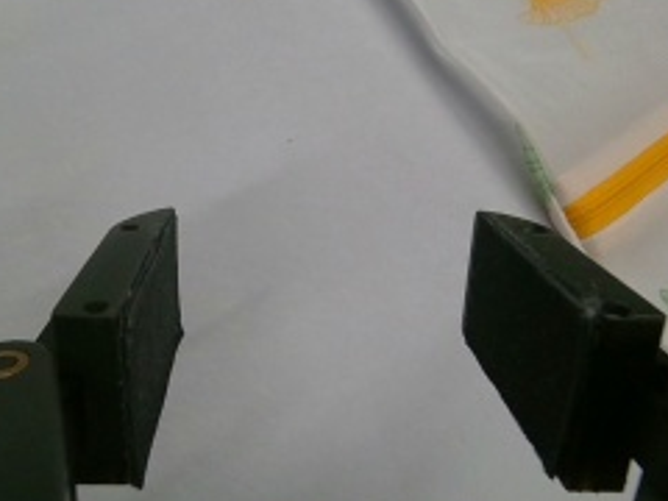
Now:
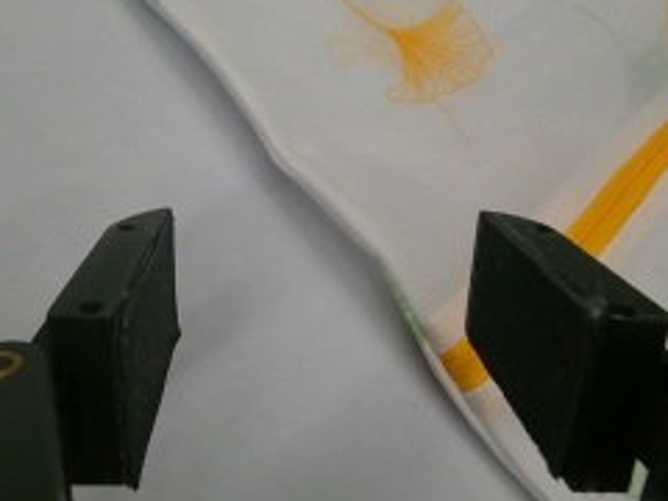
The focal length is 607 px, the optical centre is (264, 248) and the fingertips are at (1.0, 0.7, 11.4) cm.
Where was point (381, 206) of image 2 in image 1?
[517, 93]
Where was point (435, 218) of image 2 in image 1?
[561, 108]
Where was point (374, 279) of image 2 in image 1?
[506, 148]
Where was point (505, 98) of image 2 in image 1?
[617, 30]
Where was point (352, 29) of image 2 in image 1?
out of view
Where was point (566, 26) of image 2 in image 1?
out of view
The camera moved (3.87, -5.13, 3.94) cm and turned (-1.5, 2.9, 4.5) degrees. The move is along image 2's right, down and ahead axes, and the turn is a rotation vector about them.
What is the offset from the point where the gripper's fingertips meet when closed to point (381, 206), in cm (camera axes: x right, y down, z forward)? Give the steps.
Match in image 1: (517, 93)
Lens distortion: small
With the camera's turn undone = (517, 93) rotated by (1.5, -2.9, -4.5) degrees = (470, 61)
Disparity in y = 61 - 206 = -145 px
Pixels from centre = 61 - 248 = -187 px
Depth = (focal length · move down - pixels from centre · move ahead) / disparity = (607 · (-5.13) - (-187) · 3.94) / (-145) = (-3113.91 - (-736.78)) / (-145) = -2377.13 / (-145) = 16.4 cm
Right of the camera = (x - centre x) · depth / focal length = (381 - 264) · 16.4 / 607 = 3.2 cm
Down from the camera = (y - centre y) · depth / focal length = (206 - 248) · 16.4 / 607 = -1.1 cm
Offset = (right, down, depth) - fingertips = (3.2, -1.1, 16.4) - (1.0, 0.7, 11.4) = (2.2, -1.8, 5.0) cm
If I closed now, would that point be between the fingertips? no
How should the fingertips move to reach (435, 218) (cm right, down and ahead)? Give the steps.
Match in image 1: (561, 108)
Lens distortion: small
With the camera's turn undone = (561, 108) rotated by (1.5, -2.9, -4.5) degrees = (513, 73)
Disparity in y = 73 - 218 = -145 px
Pixels from centre = 73 - 248 = -175 px
Depth = (focal length · move down - pixels from centre · move ahead) / disparity = (607 · (-5.13) - (-175) · 3.94) / (-145) = (-3113.91 - (-689.5)) / (-145) = -2424.41 / (-145) = 16.7 cm
Right of the camera = (x - centre x) · depth / focal length = (435 - 264) · 16.7 / 607 = 4.7 cm
Down from the camera = (y - centre y) · depth / focal length = (218 - 248) · 16.7 / 607 = -0.8 cm
Offset = (right, down, depth) - fingertips = (4.7, -0.8, 16.7) - (1.0, 0.7, 11.4) = (3.7, -1.5, 5.3) cm
If I closed now, would that point be between the fingertips? no
